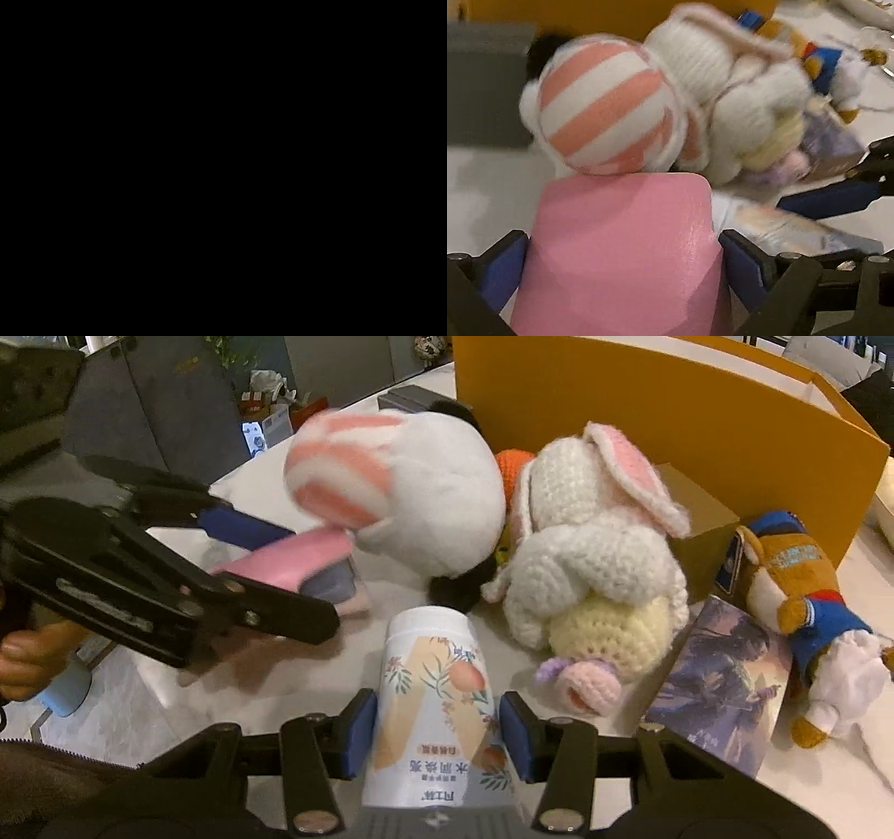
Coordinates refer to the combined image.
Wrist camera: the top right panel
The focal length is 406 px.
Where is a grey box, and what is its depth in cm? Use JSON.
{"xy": [469, 84], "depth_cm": 21.7}
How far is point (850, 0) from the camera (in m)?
0.522
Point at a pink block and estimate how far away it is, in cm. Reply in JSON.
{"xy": [626, 253], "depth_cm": 12.2}
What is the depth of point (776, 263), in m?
0.105
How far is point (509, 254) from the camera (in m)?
0.117
